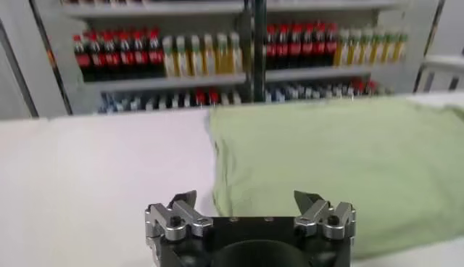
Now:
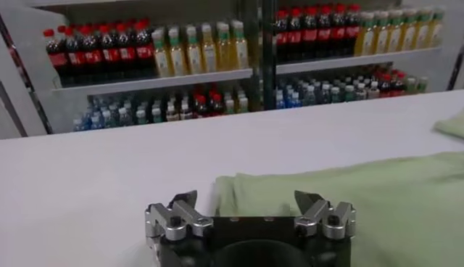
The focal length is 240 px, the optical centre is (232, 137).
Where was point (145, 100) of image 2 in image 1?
[152, 97]
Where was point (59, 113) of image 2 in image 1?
[79, 105]
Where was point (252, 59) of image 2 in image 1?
[246, 66]
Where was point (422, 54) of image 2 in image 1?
[390, 68]
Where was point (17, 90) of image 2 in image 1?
[37, 85]
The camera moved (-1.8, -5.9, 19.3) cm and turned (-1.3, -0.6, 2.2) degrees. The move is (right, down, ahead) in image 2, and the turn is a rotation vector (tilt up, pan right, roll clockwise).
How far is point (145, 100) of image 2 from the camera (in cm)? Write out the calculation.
In image 1: (152, 97)
Lens distortion: small
Corrected for the turn = (152, 97) rotated by (1.3, 0.6, -2.2) degrees = (153, 95)
Shift in x = 153 - 145 = 8 px, too small to triangulate
Depth ~ 129.0 cm
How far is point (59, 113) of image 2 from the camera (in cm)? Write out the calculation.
In image 1: (79, 105)
Lens distortion: small
Corrected for the turn = (79, 105) rotated by (1.3, 0.6, -2.2) degrees = (81, 106)
Shift in x = 81 - 59 = 22 px
Pixels from centre = 81 - 232 = -151 px
Depth = (focal length * move right - pixels from centre * move ahead) / shift = (240 * (-1.8) - (-151) * 19.3) / 22 = (-432 - (-2914.3)) / 22 = 2482.3 / 22 = 112.8 cm
